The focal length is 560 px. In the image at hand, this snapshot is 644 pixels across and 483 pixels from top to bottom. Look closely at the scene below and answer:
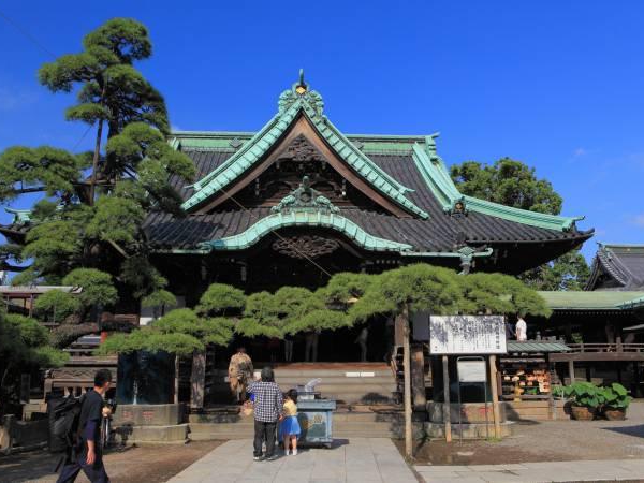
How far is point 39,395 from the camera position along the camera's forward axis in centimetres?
2561

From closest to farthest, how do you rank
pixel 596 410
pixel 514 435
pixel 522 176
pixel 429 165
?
pixel 514 435
pixel 596 410
pixel 429 165
pixel 522 176

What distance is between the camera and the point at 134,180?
12795 millimetres

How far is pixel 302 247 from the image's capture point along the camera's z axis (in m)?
15.5

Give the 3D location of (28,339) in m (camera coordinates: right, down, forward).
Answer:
(-5.44, 1.82, 10.30)

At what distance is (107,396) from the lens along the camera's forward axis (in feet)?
54.0

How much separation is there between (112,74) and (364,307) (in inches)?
293

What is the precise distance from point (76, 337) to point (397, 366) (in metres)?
8.55

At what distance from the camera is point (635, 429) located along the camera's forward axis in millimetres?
14446

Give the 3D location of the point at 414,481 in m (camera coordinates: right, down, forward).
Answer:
(1.38, 3.56, 8.34)

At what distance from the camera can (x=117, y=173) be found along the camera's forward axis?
13.1 m

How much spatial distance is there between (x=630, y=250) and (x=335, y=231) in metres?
33.6

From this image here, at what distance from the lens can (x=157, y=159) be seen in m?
12.4

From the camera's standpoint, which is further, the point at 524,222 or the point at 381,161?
the point at 381,161

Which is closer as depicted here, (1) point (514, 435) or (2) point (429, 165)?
(1) point (514, 435)

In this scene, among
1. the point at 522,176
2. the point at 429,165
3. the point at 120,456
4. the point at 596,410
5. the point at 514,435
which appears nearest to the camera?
the point at 120,456

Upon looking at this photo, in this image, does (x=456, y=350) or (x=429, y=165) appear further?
(x=429, y=165)

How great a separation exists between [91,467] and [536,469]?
6821 millimetres

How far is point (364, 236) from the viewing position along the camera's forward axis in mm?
14904

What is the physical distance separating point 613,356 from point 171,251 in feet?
73.1

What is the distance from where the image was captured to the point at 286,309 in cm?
1216

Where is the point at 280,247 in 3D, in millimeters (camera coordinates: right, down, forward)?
(-1143, 162, 15467)

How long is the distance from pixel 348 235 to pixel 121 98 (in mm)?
6529
